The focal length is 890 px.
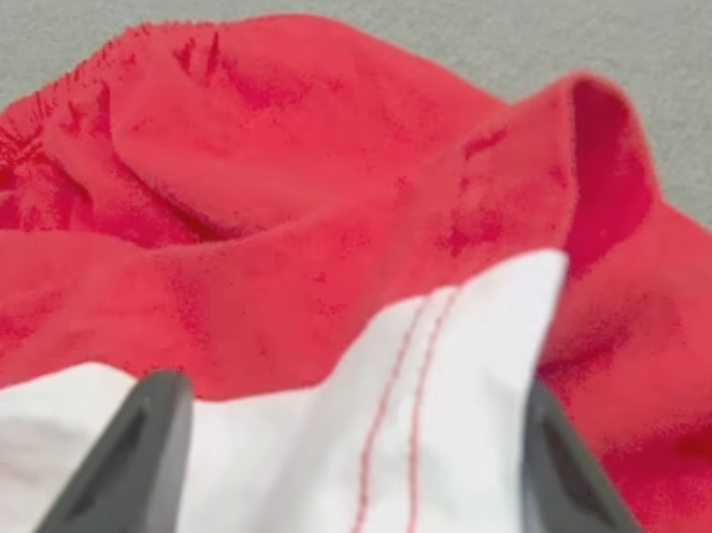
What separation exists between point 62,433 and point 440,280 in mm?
75

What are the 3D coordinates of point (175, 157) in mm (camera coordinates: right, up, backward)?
(-43, 26, -214)

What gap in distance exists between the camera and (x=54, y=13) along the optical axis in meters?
0.37

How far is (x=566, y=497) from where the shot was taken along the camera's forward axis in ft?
0.28

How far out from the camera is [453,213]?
0.381 ft

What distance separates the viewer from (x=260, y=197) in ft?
0.65

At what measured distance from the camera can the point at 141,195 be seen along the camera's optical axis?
21.5cm

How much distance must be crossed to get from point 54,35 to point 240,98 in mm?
161

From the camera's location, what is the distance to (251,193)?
19.9cm

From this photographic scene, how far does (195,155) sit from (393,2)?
143 millimetres

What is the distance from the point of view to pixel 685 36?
0.28 metres

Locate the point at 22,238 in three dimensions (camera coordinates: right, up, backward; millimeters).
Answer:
(-76, 7, -203)

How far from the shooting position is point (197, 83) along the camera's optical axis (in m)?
0.23

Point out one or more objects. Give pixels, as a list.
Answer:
- garment (318, 182)
